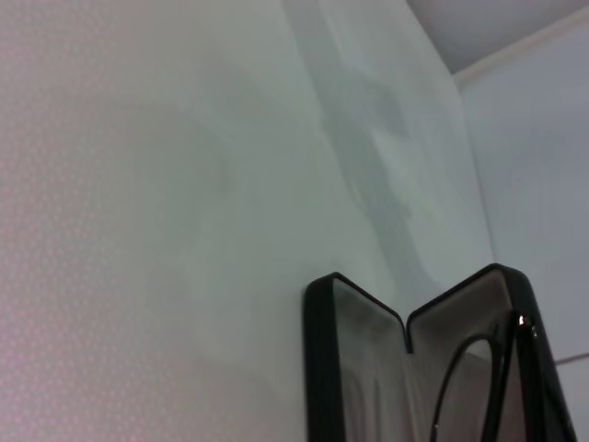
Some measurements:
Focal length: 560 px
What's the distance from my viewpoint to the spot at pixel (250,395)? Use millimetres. approximately 163 mm
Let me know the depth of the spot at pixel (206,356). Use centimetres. approximately 15.3 cm
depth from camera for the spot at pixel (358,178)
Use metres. approximately 0.283 m
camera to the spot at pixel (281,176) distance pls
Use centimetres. approximately 21.7 cm
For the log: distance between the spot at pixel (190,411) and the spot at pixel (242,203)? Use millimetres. approximately 72 mm
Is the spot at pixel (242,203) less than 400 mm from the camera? yes
